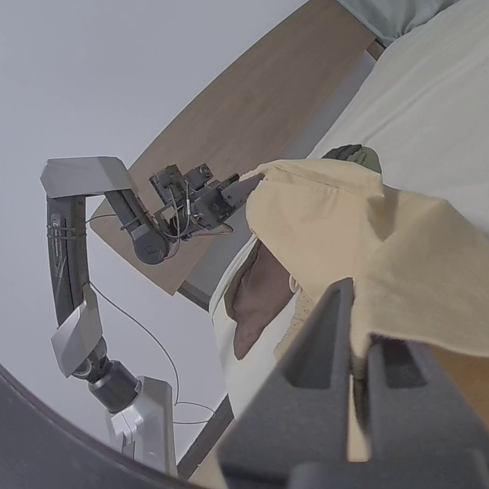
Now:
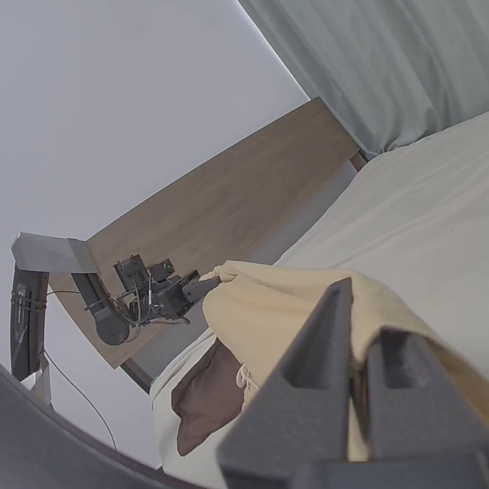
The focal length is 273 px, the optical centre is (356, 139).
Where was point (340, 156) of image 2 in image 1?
[357, 46]
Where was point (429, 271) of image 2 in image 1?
[466, 112]
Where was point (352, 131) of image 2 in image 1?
[364, 19]
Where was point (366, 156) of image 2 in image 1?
[383, 43]
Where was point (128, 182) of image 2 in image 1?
[150, 113]
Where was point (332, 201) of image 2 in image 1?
[356, 92]
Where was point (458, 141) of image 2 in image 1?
[478, 2]
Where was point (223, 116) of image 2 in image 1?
[229, 28]
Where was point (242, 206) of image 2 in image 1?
[266, 109]
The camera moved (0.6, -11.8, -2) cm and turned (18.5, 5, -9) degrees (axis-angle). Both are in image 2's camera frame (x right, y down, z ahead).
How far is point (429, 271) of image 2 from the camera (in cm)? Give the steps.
In image 1: (466, 112)
Lens distortion: too large to triangulate
Depth: about 46.5 cm
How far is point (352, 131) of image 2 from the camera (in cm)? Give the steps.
In image 1: (364, 19)
Lens distortion: too large to triangulate
Depth: about 154.2 cm
